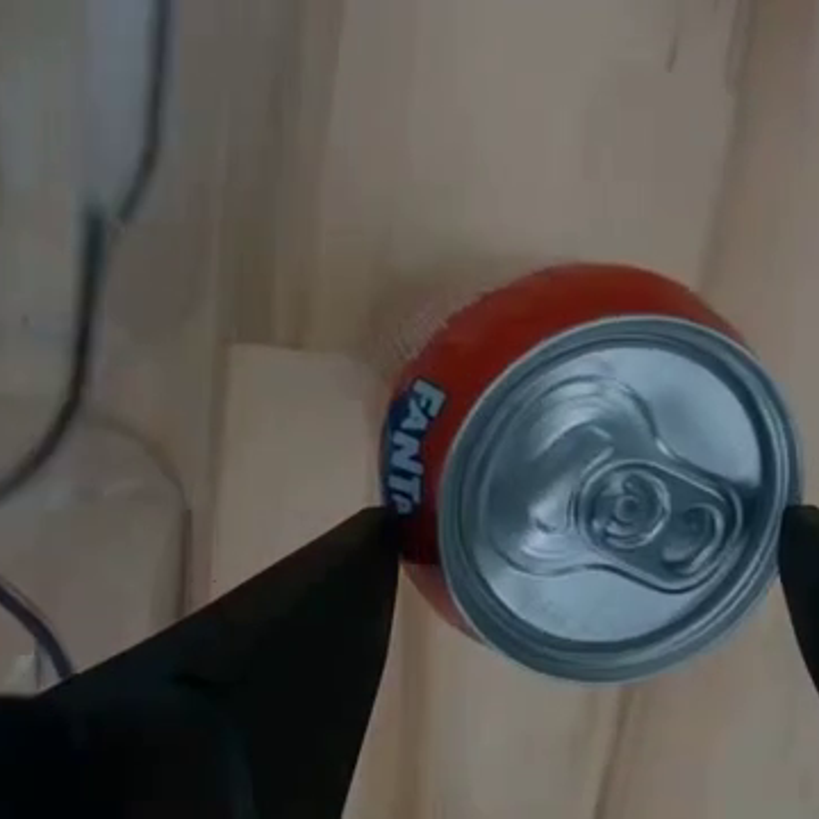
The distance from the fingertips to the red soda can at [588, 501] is 1.0 centimetres.
